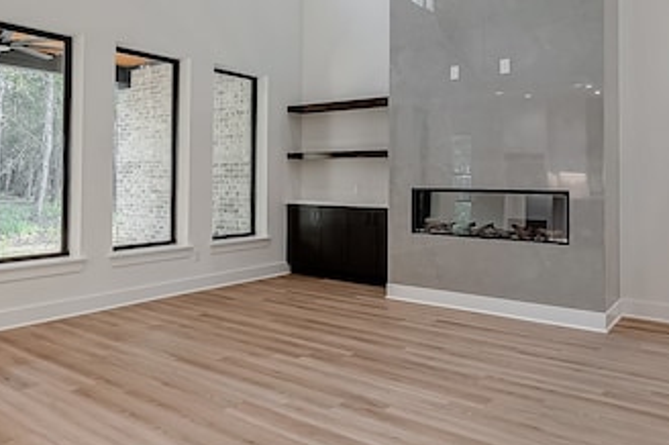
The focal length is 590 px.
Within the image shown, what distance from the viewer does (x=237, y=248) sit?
21.0 feet

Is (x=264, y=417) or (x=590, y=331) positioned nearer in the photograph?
(x=264, y=417)

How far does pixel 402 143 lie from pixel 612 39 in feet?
6.26

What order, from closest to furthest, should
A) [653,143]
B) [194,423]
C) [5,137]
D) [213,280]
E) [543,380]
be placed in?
[194,423] → [543,380] → [5,137] → [653,143] → [213,280]

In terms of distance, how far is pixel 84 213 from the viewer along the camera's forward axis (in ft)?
15.6

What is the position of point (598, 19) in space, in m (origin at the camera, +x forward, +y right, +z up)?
(4.72, 2.02, 1.59)

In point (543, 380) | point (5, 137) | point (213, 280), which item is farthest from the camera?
point (213, 280)

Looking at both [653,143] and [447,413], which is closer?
[447,413]

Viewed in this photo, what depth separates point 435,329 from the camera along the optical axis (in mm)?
4600

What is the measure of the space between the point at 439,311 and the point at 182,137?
294cm

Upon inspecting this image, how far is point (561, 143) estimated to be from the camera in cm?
490

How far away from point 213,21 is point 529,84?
3129 mm

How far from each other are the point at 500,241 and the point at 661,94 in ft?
5.74

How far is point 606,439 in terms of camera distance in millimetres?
2759

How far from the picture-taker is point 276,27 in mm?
6750

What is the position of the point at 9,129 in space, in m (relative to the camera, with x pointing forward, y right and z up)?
(4.32, -2.55, 0.72)

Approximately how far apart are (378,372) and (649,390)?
4.77 ft

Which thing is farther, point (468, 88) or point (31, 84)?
point (468, 88)

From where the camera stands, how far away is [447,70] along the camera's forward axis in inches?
212

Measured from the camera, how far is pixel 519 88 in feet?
16.5

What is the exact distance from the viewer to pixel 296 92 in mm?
7127

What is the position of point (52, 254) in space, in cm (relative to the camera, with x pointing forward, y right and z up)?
(467, -235, -26)

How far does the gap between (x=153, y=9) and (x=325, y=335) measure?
3351mm
